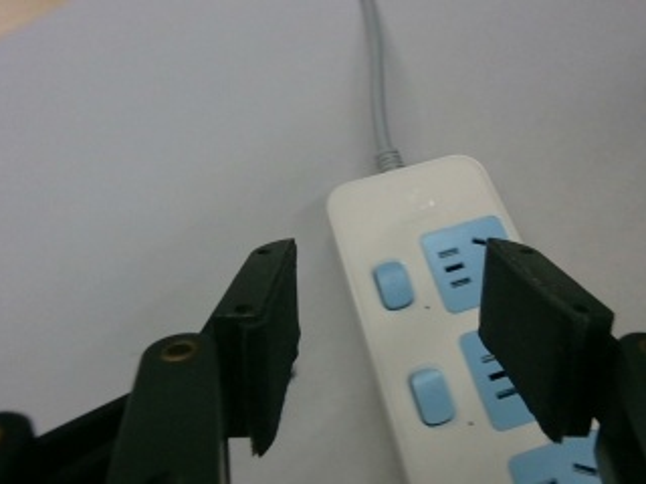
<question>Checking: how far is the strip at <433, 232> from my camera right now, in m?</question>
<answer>Around 0.175 meters.</answer>
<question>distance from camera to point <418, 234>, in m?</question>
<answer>Around 0.176 meters.</answer>
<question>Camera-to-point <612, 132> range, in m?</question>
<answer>Around 0.223 meters.</answer>
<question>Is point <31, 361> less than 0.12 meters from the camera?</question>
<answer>No.</answer>
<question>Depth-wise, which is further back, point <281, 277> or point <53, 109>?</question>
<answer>Point <53, 109>.</answer>
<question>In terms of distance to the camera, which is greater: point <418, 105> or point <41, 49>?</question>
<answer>Point <41, 49>.</answer>
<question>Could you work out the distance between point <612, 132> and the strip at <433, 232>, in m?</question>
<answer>Around 0.133 meters.</answer>
